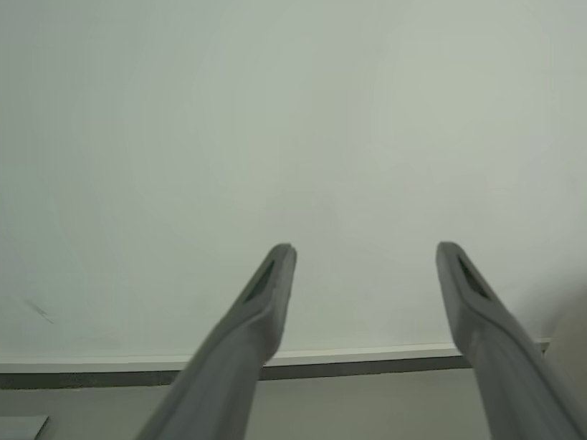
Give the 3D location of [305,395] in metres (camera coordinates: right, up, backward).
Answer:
(0.024, -0.347, -0.692)

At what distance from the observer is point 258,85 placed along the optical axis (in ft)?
1.637

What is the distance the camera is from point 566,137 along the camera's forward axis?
0.515 m

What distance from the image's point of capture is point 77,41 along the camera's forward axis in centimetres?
48.4

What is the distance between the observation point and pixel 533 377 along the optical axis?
2.26 inches

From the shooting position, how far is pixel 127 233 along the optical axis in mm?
596

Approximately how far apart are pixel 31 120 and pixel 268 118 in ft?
1.027

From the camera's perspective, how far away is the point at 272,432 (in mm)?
627

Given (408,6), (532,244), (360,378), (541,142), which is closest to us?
(408,6)

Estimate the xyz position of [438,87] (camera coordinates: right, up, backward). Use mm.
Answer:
(214, 198, -492)

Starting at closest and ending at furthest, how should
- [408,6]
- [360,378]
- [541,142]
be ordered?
[408,6] < [541,142] < [360,378]

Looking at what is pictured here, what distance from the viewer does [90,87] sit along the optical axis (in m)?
0.506

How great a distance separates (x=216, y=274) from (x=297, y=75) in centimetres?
35.0

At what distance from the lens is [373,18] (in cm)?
45.9

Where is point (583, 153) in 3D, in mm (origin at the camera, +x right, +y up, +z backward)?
(500, 117, -525)

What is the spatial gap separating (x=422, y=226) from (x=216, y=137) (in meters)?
0.361

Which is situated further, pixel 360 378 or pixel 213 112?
pixel 360 378

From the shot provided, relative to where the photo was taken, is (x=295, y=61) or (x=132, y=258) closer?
(x=295, y=61)

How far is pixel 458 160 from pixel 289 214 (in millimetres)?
289

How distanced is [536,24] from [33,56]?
2.226ft

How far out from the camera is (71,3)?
46.7 cm

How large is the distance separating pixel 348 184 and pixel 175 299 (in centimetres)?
36.2
